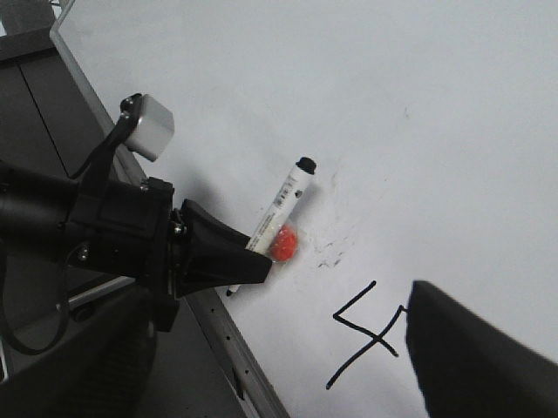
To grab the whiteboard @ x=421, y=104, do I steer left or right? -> right
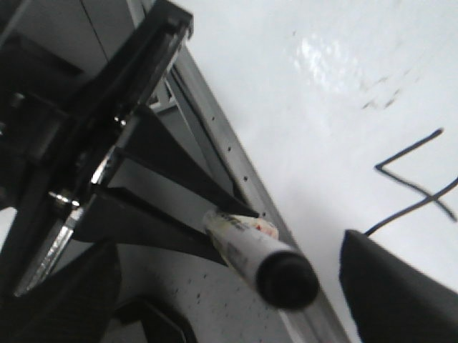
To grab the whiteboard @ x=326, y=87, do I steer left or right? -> right
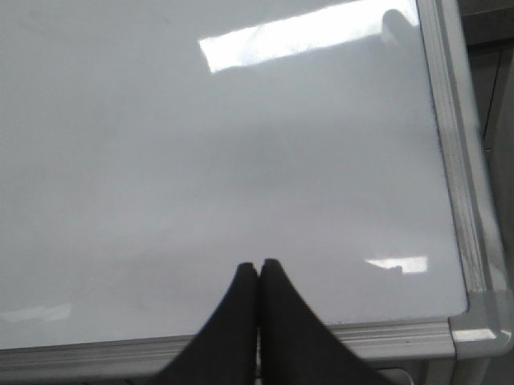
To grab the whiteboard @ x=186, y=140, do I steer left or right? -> left
